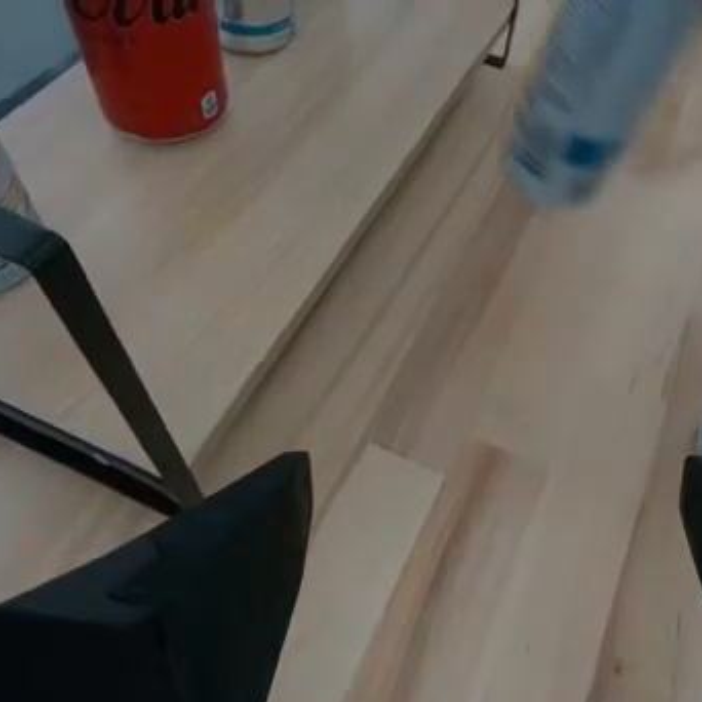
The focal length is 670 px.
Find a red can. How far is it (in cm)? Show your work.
Location: (148, 40)
Endpoints: (89, 70), (222, 70)
Size in pixels = 222 - 89 = 133 px
Real size ≈ 6.2 cm
Depth = focal length * real size / size in pixels = 670 * 6.2 / 133 = 31.2 cm
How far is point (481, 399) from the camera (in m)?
0.350
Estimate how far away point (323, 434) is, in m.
0.328
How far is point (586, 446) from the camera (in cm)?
34.4
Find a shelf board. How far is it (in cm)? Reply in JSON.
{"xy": [212, 222], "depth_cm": 33.0}
